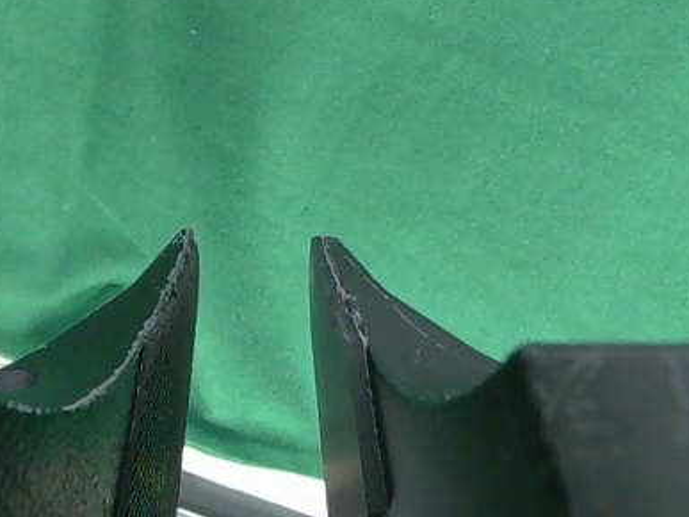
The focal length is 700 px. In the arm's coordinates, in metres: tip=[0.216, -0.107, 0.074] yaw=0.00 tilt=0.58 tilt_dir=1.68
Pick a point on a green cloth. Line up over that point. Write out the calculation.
Green cloth: at (476, 8)
Where the gripper would land: (274, 162)
Error right in the image ≈ 0.055 m
Error up in the image ≈ 0.046 m
Image right, in the arm's axes = (cos(yaw), sin(yaw)) = (cos(0.00), sin(0.00)) = (1.000, 0.000)
Image up, in the arm's axes = (-sin(yaw), cos(yaw)) = (0.000, 1.000)
Move = error right * image right + error up * image up = 0.055 * (1.000, 0.000) + 0.046 * (0.000, 1.000) = (0.055, 0.046) m
New position = tip + move = (0.216, -0.107) + (0.055, 0.046) = (0.271, -0.061) m
Distance to move = sqrt(0.055^2 + 0.046^2) = 0.072 m
Lined up before moving (within 0.02 m)? 0.072 >= 0.02, so no
